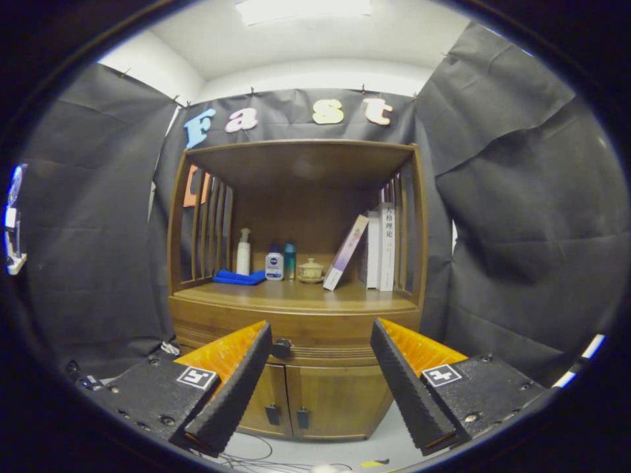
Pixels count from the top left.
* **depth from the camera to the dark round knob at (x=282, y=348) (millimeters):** 340
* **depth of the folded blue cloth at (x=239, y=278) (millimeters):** 595
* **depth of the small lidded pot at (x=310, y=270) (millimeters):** 651
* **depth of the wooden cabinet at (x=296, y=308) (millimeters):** 394
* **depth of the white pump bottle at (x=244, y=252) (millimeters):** 702
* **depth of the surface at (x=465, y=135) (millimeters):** 656
